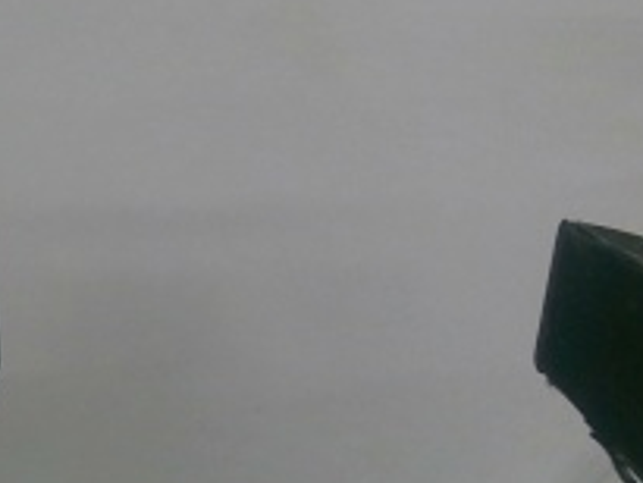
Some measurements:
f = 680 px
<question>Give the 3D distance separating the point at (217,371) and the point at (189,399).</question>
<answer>0.4 inches</answer>
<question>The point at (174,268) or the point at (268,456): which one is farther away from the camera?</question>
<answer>the point at (174,268)</answer>
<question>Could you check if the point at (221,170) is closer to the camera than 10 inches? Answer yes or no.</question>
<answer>yes</answer>
